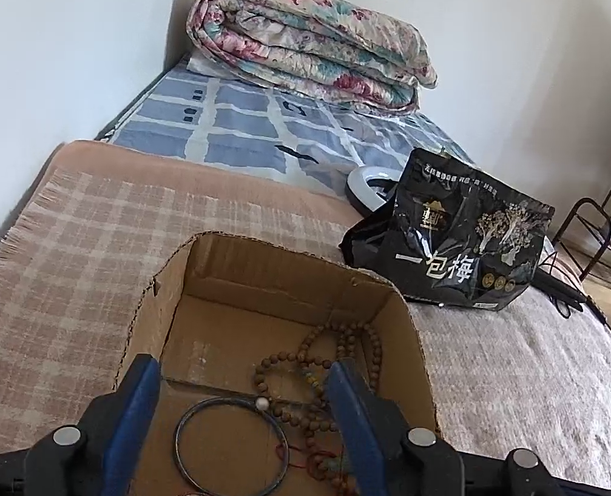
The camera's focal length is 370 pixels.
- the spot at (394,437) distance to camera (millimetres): 79
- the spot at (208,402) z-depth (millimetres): 213
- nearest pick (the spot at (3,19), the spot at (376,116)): spot at (3,19)
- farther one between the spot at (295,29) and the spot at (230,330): spot at (295,29)
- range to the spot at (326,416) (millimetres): 234
